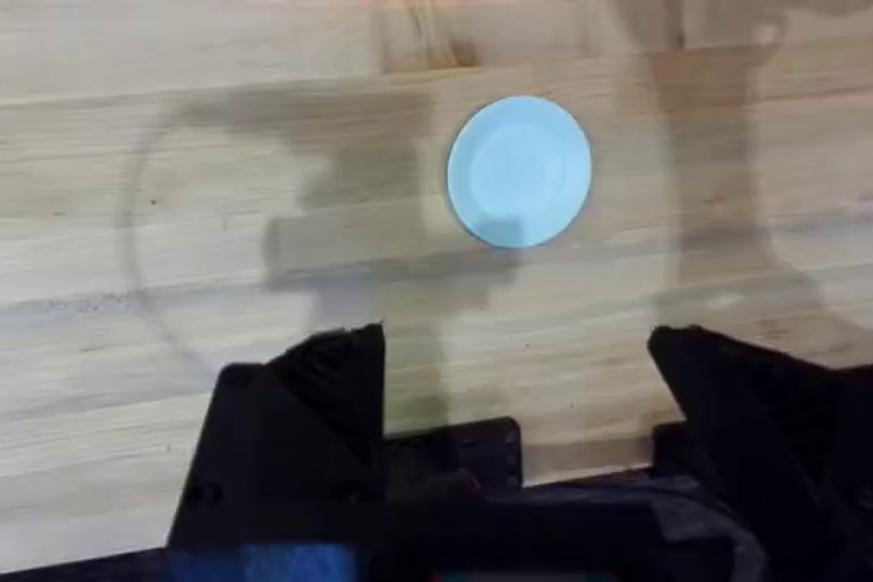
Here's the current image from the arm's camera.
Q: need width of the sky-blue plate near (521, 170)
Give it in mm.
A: 116 mm wide.
